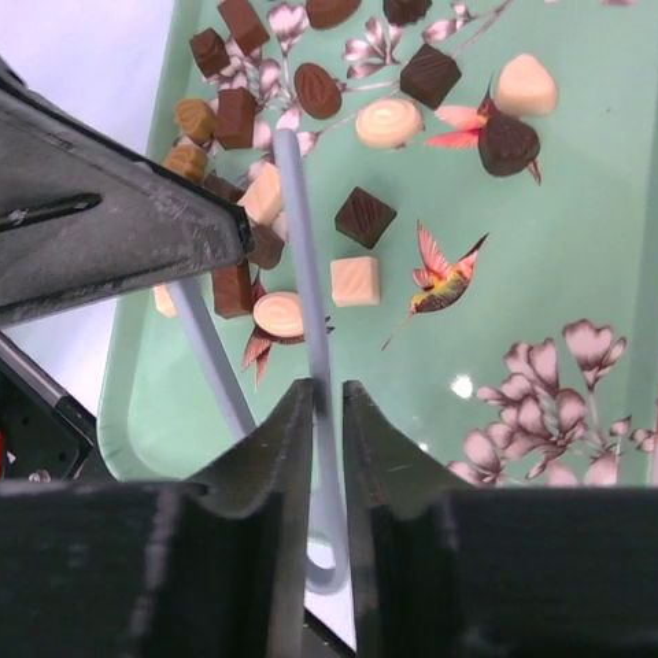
**Question:** To turn away from the tray at (524, 384), should the wrist camera pan left or right?
**Answer:** left

**Question:** After a quarter turn to the right, which edge would the tray at (524, 384) be closer to, the bottom or top?
**Answer:** bottom

